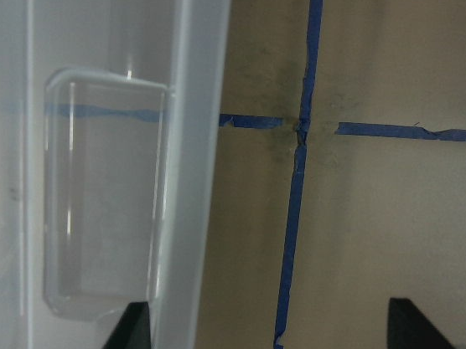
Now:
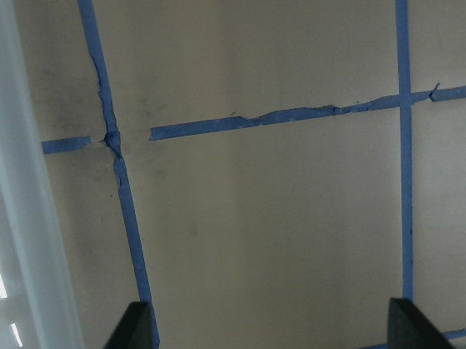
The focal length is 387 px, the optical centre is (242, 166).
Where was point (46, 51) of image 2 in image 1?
[268, 30]
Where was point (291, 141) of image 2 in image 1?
[459, 161]
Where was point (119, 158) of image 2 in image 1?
[303, 145]
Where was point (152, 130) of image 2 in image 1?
[340, 124]
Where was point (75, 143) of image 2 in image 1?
[267, 122]
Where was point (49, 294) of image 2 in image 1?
[198, 262]
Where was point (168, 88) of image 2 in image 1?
[367, 88]
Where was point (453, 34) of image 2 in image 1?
out of view
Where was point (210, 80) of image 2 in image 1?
[406, 89]
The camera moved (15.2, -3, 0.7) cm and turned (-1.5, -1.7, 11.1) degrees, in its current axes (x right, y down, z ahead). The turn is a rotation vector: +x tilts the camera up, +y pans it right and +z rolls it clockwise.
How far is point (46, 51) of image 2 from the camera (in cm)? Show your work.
Same point in image 1: (268, 30)
Lens distortion: small
With the camera's turn undone = (268, 30) rotated by (1.5, 1.7, -11.1) degrees = (252, 15)
Disparity in x = 252 - 46 = 206 px
Pixels from centre = 252 - 242 = 10 px
Depth = (focal length * move right - pixels from centre * move ahead) / disparity = (387 * 15.2 - 10 * 0.7) / 206 = (5882.4 - 7) / 206 = 5875.4 / 206 = 28.5 cm
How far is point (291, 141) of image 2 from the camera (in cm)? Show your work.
Same point in image 1: (459, 161)
Lens distortion: small
With the camera's turn undone = (459, 161) rotated by (1.5, 1.7, -11.1) degrees = (469, 107)
Disparity in x = 469 - 291 = 178 px
Pixels from centre = 469 - 242 = 227 px
Depth = (focal length * move right - pixels from centre * move ahead) / disparity = (387 * 15.2 - 227 * 0.7) / 178 = (5882.4 - 158.9) / 178 = 5723.5 / 178 = 32.2 cm
